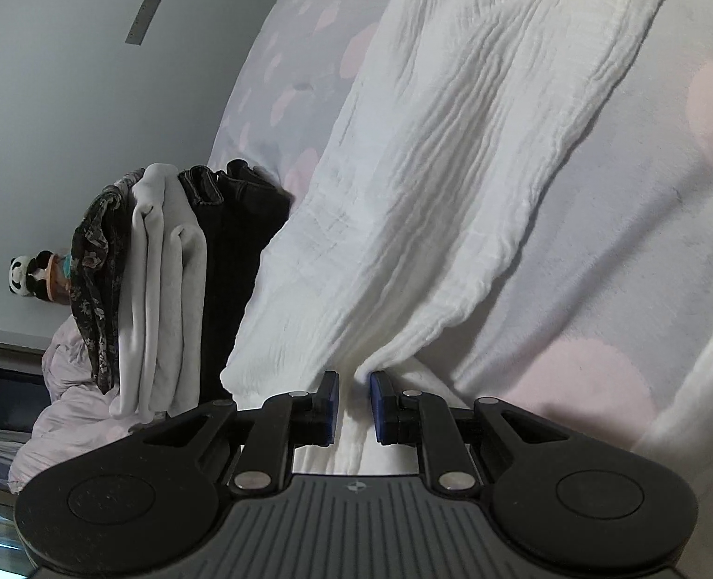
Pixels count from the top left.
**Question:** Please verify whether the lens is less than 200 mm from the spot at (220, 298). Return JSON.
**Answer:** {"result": false}

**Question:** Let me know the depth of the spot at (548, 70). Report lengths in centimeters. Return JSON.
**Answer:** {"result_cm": 12.2}

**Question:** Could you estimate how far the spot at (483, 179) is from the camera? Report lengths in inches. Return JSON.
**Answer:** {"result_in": 5.6}

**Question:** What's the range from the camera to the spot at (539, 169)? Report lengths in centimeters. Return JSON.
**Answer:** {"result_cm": 12.5}

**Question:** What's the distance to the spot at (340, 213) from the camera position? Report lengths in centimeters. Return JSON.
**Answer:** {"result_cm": 24.6}

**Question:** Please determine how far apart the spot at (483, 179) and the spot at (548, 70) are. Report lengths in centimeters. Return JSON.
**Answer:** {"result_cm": 6.9}

